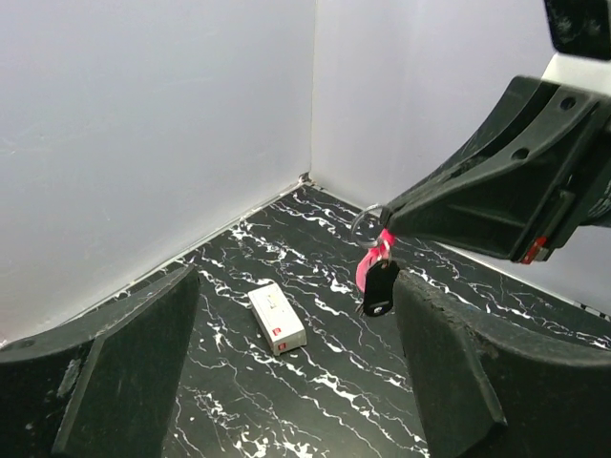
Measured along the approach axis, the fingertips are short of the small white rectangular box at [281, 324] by 0.18 m.
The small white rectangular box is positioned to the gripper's left.
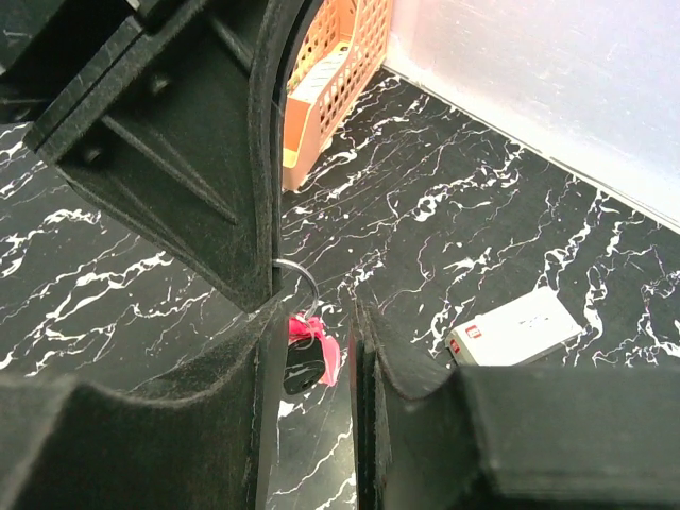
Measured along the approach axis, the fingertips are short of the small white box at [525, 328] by 0.11 m.
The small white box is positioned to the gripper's right.
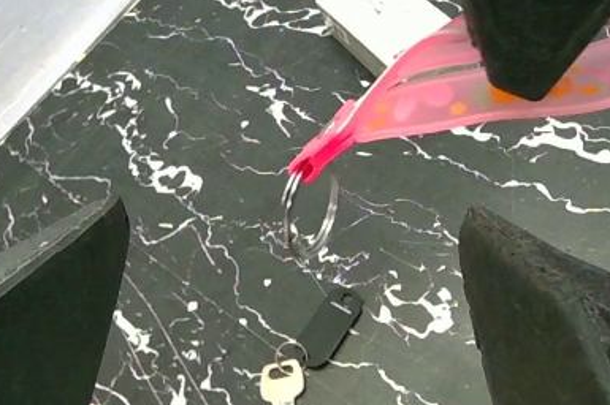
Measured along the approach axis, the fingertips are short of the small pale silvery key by 0.03 m.
